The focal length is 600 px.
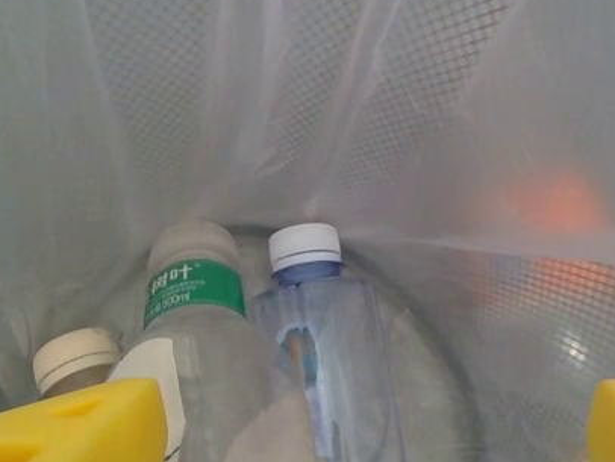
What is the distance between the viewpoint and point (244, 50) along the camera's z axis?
6.55 inches

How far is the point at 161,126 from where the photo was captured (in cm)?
19.8

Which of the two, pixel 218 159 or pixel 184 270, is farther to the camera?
pixel 184 270

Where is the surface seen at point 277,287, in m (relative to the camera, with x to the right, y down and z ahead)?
(-0.013, 0.025, 0.275)

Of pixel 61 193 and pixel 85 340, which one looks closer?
pixel 61 193

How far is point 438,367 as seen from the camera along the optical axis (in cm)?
28.4

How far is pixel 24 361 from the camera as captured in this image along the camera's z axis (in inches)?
10.65

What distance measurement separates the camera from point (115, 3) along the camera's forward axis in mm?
143

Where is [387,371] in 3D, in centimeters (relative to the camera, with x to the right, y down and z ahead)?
(3.7, 6.4, 27.5)

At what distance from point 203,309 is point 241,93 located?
84 millimetres

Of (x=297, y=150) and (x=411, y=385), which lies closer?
(x=297, y=150)

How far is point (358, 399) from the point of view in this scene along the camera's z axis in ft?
0.868

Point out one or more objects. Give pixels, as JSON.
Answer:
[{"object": "translucent liner", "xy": [573, 47]}]

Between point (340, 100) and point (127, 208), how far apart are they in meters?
0.104

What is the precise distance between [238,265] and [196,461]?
0.364ft

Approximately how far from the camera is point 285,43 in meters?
0.162

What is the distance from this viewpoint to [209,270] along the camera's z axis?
0.824ft

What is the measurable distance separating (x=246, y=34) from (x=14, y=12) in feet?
0.179
